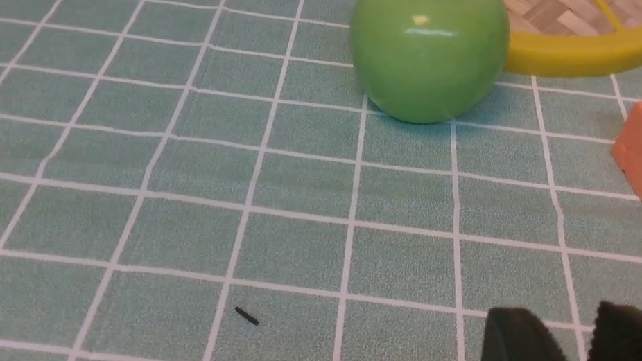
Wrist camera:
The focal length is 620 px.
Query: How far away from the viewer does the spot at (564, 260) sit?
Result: 274 mm
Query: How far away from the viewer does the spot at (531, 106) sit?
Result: 348 mm
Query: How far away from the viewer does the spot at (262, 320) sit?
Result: 241 mm
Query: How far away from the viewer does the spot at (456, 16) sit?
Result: 284 mm
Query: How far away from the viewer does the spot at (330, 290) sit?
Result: 253 mm
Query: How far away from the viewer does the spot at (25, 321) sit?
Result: 233 mm
